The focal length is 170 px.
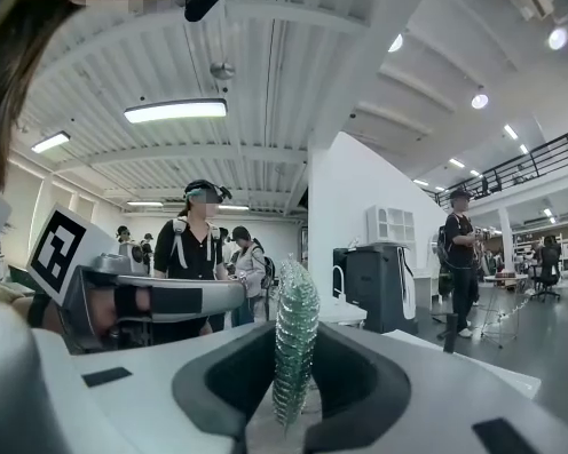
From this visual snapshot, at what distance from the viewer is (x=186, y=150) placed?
2.26m

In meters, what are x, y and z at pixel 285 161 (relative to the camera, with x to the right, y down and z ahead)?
(0.017, -0.971, 2.477)

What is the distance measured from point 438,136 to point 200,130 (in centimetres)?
720.0

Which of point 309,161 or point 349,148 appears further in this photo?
point 349,148

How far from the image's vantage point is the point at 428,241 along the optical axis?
290.9 centimetres

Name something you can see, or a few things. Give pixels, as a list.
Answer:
- scrubber (298, 309)

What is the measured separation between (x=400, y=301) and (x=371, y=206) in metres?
1.89

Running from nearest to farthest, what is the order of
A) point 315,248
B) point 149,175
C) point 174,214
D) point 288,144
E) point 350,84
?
point 350,84 < point 315,248 < point 288,144 < point 149,175 < point 174,214

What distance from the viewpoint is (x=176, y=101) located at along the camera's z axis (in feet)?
4.11

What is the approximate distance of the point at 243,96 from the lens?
1.57m

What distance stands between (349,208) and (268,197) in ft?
6.16

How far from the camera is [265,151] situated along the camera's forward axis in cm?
243.8

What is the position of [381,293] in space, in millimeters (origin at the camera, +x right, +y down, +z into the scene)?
(886, 603, 1350)

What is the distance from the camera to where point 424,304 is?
7.256ft

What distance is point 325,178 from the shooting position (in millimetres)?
1998

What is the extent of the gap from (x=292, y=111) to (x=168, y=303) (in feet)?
7.14

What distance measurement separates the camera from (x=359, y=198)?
9.479 ft

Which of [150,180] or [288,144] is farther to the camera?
[150,180]
